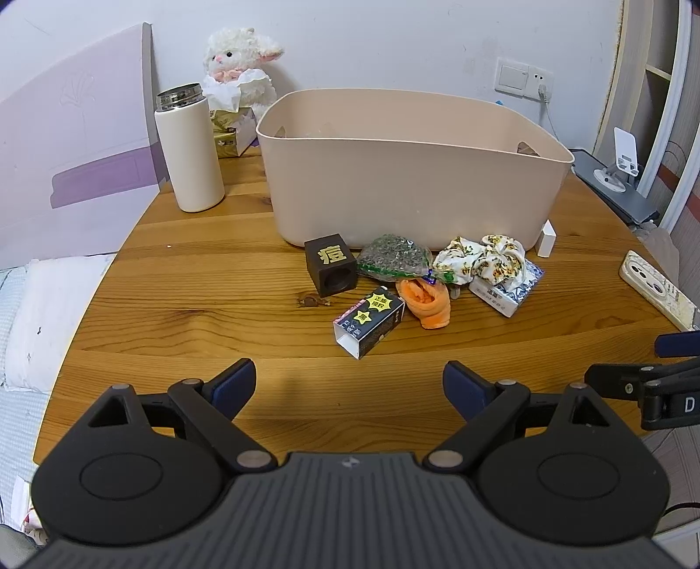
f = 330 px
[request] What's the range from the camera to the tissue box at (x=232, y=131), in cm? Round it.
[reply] 45 cm
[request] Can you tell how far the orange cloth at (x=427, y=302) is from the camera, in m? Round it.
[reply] 0.24 m
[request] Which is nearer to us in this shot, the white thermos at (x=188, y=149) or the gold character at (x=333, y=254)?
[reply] The gold character
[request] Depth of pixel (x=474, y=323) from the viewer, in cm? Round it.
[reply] 25 cm
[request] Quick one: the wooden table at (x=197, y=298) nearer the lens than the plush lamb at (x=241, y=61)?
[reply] Yes
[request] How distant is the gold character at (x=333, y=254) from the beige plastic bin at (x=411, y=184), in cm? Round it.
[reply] 8 cm
